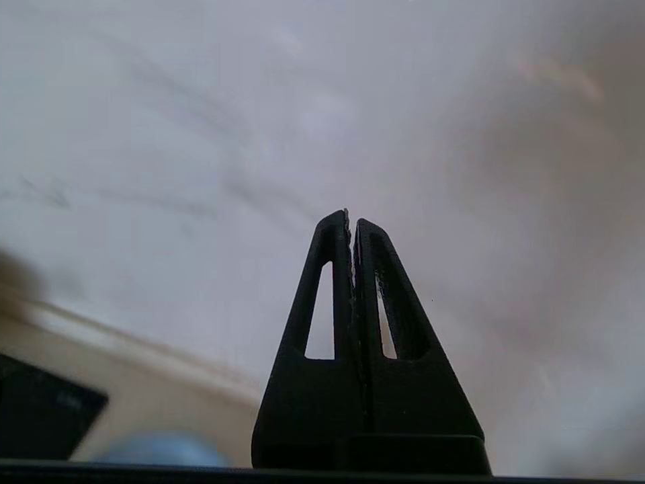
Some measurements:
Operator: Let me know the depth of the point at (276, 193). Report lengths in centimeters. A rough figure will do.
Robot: 39 cm
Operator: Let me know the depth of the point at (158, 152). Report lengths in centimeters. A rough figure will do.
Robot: 40 cm
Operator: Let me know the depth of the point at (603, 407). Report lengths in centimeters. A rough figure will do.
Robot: 45 cm
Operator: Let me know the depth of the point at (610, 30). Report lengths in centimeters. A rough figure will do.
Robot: 27 cm
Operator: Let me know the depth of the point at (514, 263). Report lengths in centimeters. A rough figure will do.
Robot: 38 cm
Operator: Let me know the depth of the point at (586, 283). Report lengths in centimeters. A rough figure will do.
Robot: 37 cm
